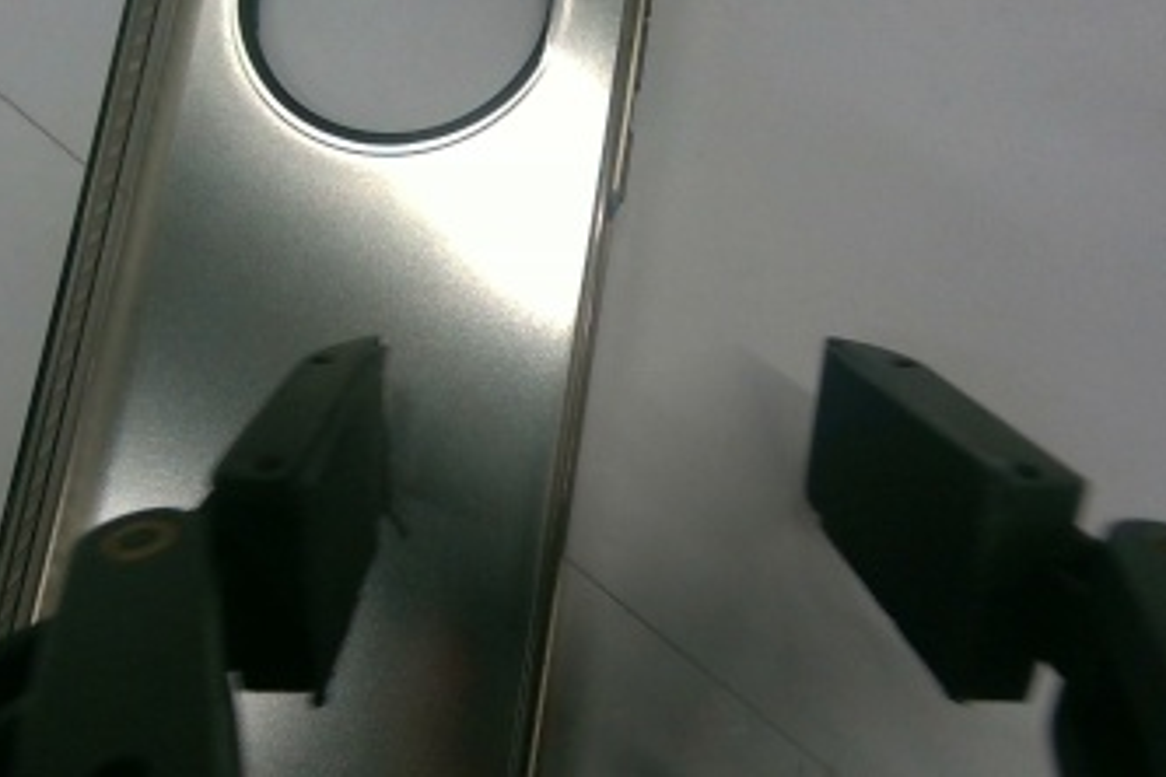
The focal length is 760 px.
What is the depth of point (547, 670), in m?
0.108
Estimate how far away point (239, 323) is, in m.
0.119
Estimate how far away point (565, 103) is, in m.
0.122
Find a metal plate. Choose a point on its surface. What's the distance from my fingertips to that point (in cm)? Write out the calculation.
Where the fingertips would meet: at (591, 400), depth ≈ 11.2 cm
Metal plate: at (281, 236), depth ≈ 12.1 cm
Ahead = object depth − fingertip depth = 12.1 − 11.2 = 0.9 cm
Right of the fingertips ≈ -4.8 cm
Down from the fingertips ≈ -2.6 cm
Distance = √(ahead² + right² + down²) = √(0.9² + (-4.8)² + (-2.6)²) = 5.5 cm
